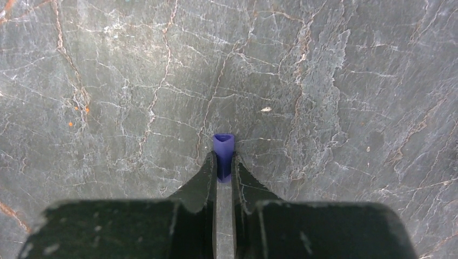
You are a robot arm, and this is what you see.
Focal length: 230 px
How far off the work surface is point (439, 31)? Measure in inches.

0.0 inches

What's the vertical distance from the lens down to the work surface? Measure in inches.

5.2 inches

